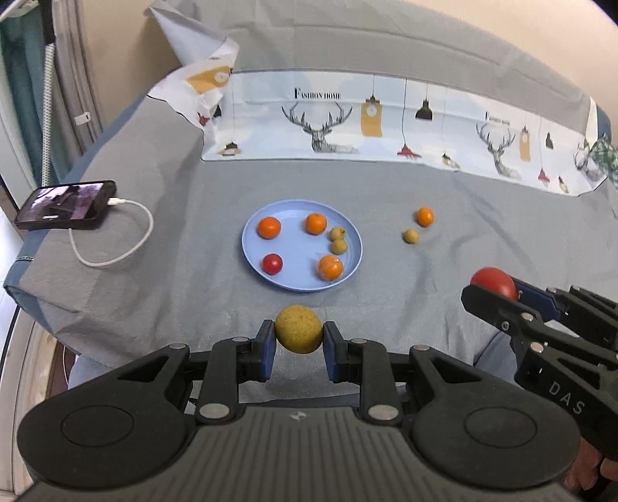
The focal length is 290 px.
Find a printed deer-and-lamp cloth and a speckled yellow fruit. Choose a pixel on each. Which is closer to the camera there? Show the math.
Printed deer-and-lamp cloth: at (386, 124), depth ≈ 73.8 cm
Speckled yellow fruit: at (298, 328), depth ≈ 13.3 cm
Comparison: 13.3 < 73.8
Answer: speckled yellow fruit
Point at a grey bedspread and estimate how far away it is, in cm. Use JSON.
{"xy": [155, 270], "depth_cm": 36.5}
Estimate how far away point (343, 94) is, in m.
0.685
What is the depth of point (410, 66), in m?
0.630
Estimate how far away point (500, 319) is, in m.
0.128
